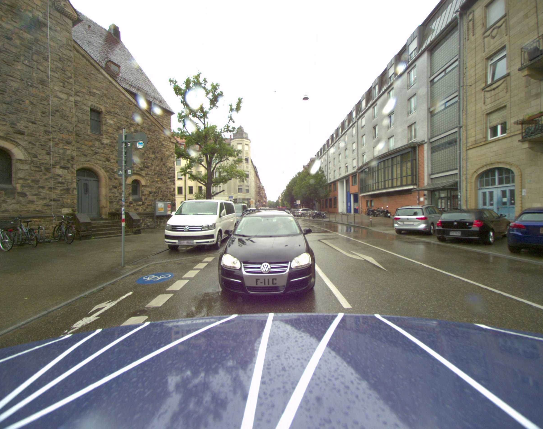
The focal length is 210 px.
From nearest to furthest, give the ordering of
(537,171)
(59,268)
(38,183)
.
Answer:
(59,268)
(38,183)
(537,171)

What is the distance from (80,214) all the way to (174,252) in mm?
7714

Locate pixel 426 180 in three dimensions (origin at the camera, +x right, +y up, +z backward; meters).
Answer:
(14.14, 3.12, -18.64)

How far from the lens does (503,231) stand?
21.5ft

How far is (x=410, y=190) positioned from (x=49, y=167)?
26778 millimetres

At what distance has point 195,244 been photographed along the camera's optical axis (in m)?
6.95

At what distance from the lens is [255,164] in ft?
248

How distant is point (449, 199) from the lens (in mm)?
16760

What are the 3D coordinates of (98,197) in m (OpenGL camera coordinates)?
(-9.88, 0.98, -11.80)

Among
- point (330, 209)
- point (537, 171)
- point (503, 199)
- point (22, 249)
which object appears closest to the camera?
point (22, 249)

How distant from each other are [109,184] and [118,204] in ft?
4.05

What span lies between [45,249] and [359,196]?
112 feet

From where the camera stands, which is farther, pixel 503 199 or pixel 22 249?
pixel 503 199

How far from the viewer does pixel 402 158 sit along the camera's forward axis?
837 inches

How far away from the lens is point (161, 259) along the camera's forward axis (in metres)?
6.87

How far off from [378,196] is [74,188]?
29.6 metres

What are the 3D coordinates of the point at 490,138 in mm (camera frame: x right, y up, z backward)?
(14395, 5006, -13401)

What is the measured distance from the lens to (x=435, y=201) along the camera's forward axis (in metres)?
18.6

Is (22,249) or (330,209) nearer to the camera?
(22,249)

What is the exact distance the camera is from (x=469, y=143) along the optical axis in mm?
14559

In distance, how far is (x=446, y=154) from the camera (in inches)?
669

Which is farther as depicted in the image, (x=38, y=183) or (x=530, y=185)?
(x=530, y=185)

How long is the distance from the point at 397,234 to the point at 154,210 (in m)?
15.8
